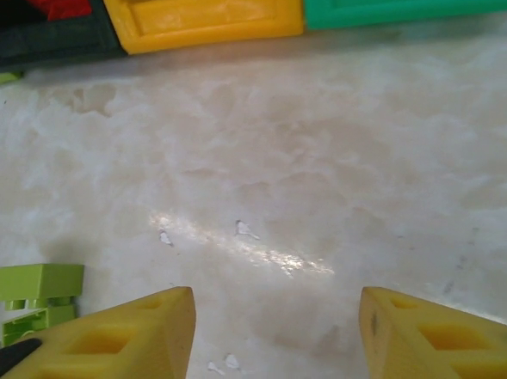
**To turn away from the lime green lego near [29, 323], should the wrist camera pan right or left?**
right

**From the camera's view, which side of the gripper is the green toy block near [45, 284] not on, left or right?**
right

